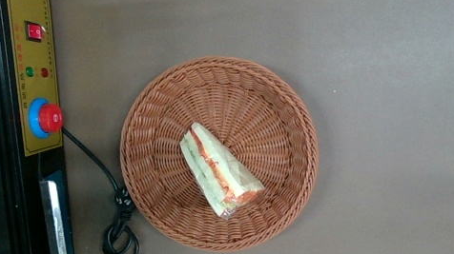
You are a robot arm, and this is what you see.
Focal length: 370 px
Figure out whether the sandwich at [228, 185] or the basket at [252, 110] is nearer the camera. The sandwich
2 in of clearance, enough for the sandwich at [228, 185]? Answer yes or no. No
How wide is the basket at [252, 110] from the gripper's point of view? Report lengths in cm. Around 29.0 cm
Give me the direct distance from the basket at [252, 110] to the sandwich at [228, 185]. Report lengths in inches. Around 5.5 in
